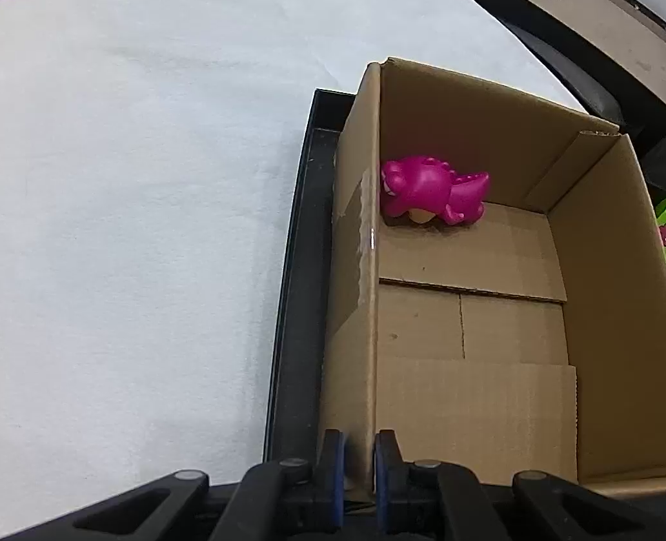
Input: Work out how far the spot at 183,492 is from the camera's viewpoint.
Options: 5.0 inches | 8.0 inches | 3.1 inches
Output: 3.1 inches
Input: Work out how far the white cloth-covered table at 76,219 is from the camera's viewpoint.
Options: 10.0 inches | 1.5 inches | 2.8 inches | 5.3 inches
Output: 10.0 inches
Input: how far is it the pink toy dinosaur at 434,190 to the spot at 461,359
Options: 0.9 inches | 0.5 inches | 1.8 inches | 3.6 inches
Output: 3.6 inches
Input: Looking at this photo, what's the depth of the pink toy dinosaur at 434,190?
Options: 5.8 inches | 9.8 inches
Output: 9.8 inches
